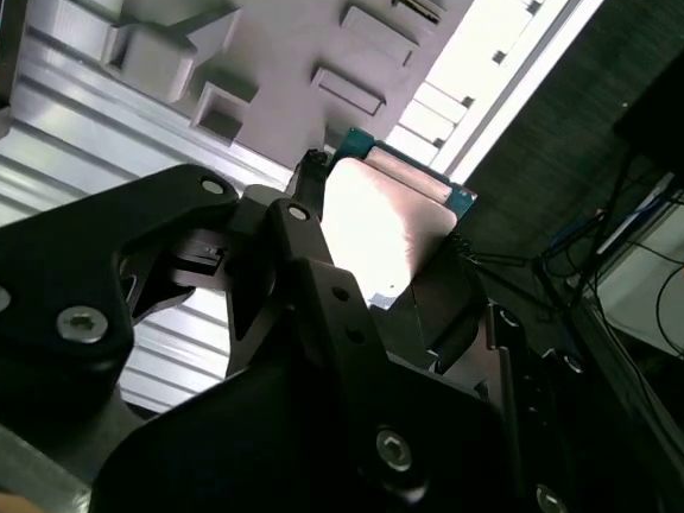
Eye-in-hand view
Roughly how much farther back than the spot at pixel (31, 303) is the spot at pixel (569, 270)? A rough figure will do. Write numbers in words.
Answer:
one hundred thirty-two centimetres
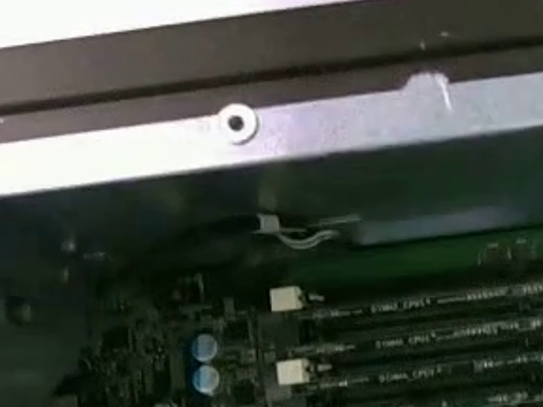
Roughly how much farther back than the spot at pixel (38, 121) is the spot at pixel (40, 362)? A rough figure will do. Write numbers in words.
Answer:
eight centimetres
